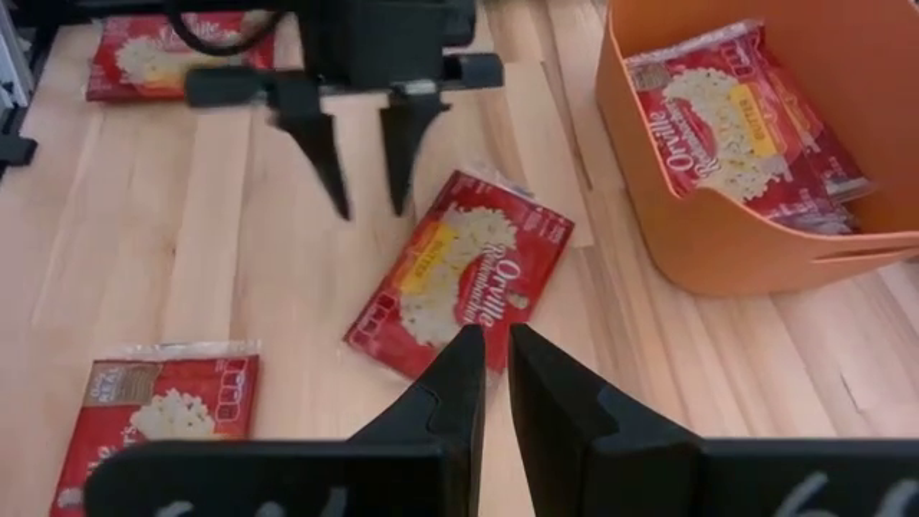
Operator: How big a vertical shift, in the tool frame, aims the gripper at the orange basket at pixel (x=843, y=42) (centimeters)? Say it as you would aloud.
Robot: Nine centimetres up
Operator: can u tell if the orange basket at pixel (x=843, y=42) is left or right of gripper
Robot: Right
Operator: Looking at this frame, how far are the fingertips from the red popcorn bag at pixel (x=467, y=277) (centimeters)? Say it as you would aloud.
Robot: Twenty-two centimetres
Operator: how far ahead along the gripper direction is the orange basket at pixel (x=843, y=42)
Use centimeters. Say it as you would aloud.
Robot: Twenty-nine centimetres
